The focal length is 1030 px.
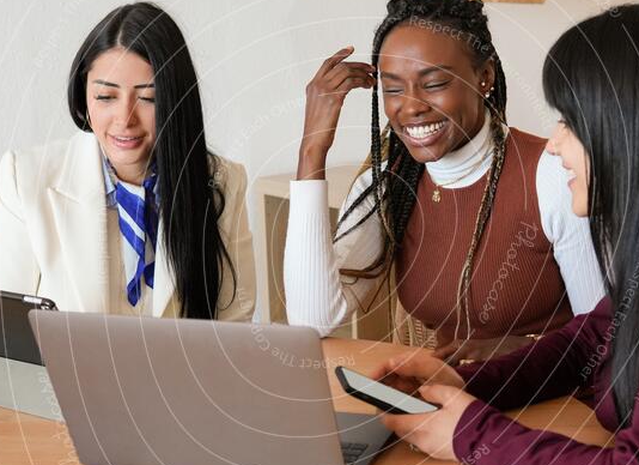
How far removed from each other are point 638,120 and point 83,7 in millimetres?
1767

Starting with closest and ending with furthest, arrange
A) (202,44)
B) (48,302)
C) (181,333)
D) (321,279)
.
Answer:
(181,333), (48,302), (321,279), (202,44)

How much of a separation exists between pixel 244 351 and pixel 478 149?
0.86m

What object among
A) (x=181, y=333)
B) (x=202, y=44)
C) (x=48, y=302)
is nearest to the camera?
(x=181, y=333)

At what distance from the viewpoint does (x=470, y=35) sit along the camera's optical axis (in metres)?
1.72

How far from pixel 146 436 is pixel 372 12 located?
2.18m

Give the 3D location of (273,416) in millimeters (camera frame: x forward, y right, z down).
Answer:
(1012, -45, 181)

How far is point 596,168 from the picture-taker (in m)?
1.11

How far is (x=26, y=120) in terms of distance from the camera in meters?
2.49

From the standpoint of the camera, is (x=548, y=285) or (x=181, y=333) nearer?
(x=181, y=333)

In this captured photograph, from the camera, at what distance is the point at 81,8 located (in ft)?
8.26

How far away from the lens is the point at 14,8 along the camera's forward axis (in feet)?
7.93

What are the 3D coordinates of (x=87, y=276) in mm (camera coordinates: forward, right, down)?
(1712, -382, 72)

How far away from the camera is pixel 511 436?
1.04 meters

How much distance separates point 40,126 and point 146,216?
88 cm

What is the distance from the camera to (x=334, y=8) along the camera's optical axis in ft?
9.83

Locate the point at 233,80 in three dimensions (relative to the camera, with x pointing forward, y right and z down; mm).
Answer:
(2914, -239, -423)

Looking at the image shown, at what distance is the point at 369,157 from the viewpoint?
1872 millimetres

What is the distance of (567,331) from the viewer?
137 centimetres

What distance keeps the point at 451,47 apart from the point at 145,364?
88 centimetres

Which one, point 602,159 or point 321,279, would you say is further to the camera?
point 321,279

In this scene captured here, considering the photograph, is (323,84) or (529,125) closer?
(323,84)

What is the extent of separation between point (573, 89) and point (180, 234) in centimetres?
83
